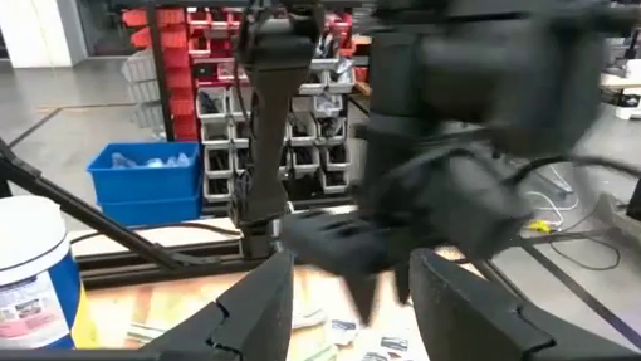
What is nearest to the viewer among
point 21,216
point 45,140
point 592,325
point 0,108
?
point 21,216

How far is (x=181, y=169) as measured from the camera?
83.46 inches

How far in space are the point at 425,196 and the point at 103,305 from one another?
0.550 meters

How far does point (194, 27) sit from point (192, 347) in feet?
7.154

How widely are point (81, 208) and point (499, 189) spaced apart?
1.826 feet

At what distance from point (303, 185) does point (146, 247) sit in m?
1.751

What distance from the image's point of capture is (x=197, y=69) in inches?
85.78

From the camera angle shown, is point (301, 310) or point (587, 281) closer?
point (301, 310)

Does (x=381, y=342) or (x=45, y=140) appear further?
(x=45, y=140)

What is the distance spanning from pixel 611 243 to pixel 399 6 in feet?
8.735

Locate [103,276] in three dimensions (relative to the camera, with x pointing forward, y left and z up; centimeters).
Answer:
(62.9, 34.5, -15.2)

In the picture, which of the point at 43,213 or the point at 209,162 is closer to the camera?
the point at 43,213

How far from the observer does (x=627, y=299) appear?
1.869 meters

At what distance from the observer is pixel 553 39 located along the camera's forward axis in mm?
165

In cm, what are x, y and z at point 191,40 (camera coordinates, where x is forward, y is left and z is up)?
(206.7, 65.5, 70.6)

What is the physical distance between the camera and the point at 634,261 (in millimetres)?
2136

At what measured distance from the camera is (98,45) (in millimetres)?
5054

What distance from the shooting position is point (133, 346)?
52.2 cm

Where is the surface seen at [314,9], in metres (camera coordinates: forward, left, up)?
(0.420, 0.006, 0.174)

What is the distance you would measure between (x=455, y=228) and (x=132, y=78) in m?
2.606

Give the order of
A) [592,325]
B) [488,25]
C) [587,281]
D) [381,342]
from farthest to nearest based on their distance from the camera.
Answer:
[587,281] > [592,325] > [381,342] > [488,25]

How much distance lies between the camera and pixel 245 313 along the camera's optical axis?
2.65 inches

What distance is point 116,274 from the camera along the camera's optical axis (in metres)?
0.633
